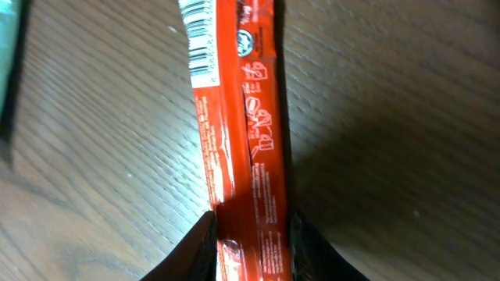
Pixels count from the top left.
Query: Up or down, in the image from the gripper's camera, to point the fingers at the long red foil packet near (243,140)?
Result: Up
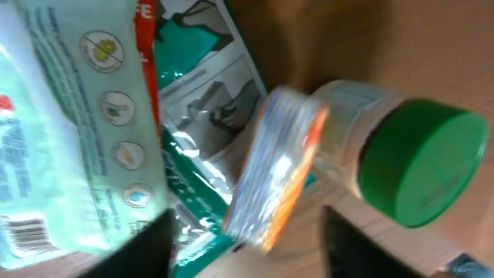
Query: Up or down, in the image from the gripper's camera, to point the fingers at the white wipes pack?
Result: Up
